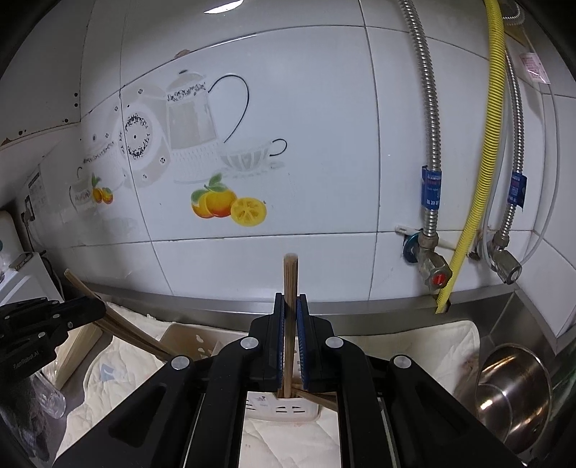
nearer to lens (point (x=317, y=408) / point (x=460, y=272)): Point (x=317, y=408).
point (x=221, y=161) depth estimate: 23.7 centimetres.
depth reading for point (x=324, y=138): 21.2 centimetres.
